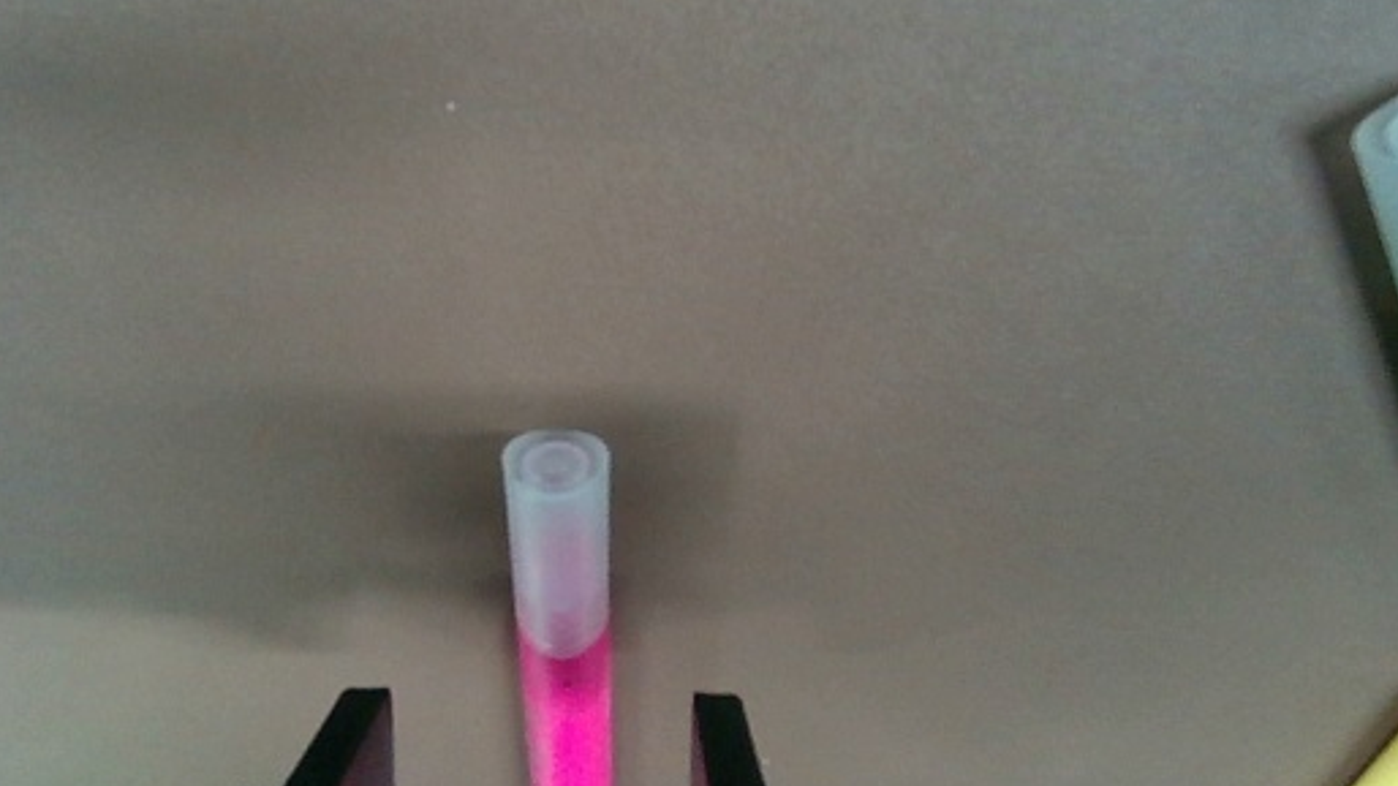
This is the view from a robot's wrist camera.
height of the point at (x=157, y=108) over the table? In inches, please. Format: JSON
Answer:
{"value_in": 0.0}
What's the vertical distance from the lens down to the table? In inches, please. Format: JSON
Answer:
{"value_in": 4.7}
